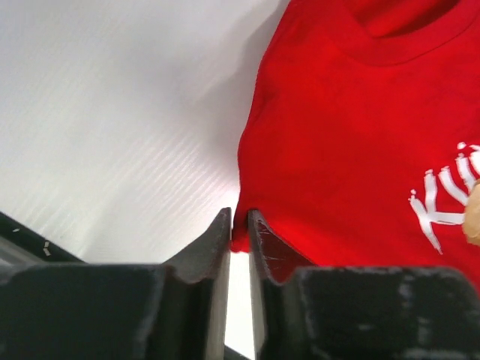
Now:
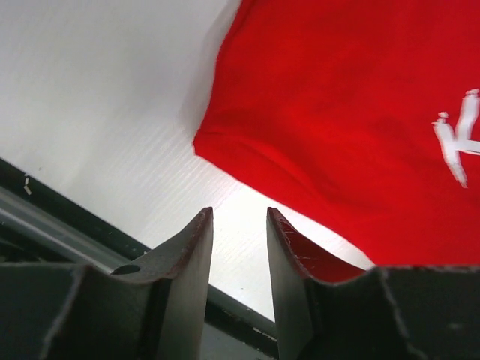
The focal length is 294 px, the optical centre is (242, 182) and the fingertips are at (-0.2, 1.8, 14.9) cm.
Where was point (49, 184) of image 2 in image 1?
[69, 249]
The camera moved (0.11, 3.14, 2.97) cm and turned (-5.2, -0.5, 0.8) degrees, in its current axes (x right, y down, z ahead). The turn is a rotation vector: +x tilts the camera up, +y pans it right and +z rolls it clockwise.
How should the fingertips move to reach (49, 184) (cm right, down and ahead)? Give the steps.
Same point in image 1: (69, 249)
Lens distortion: small
Corrected for the turn = (69, 249) rotated by (5.2, 0.5, -0.8) degrees = (76, 223)
Disparity in y = 223 - 184 = 39 px
Pixels from centre = 223 - 182 = 41 px
Depth = (focal length * move down - pixels from centre * move ahead) / disparity = (294 * 3.14 - 41 * 2.97) / 39 = (923.16 - 121.77) / 39 = 801.39 / 39 = 20.5 cm
Right of the camera = (x - centre x) * depth / focal length = (49 - 242) * 20.5 / 294 = -13.5 cm
Down from the camera = (y - centre y) * depth / focal length = (184 - 182) * 20.5 / 294 = 0.1 cm
Offset = (right, down, depth) - fingertips = (-13.5, 0.1, 20.5) - (-0.2, 1.8, 14.9) = (-13.3, -1.7, 5.6) cm
Between the fingers? no
